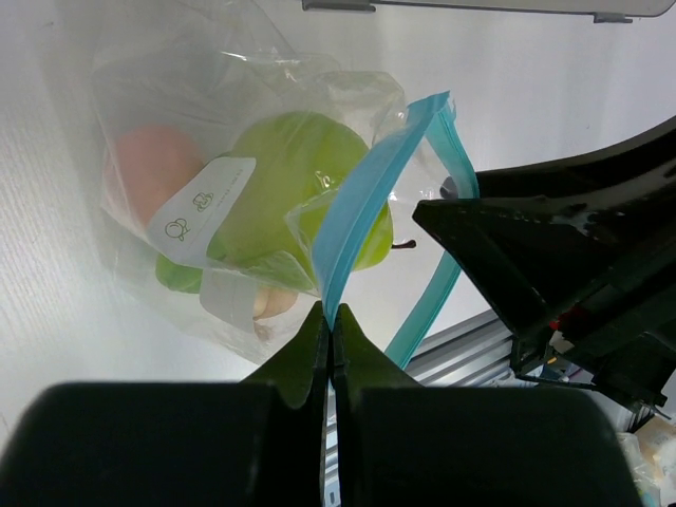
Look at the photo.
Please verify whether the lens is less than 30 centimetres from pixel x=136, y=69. Yes
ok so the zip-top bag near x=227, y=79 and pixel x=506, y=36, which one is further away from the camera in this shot Pixel x=506, y=36
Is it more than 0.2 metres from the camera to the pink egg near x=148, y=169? Yes
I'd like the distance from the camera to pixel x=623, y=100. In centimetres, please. Approx. 47.1 centimetres
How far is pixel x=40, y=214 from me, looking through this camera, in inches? Approx. 9.1 inches
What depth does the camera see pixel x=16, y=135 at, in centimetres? Approx. 21.5 centimetres
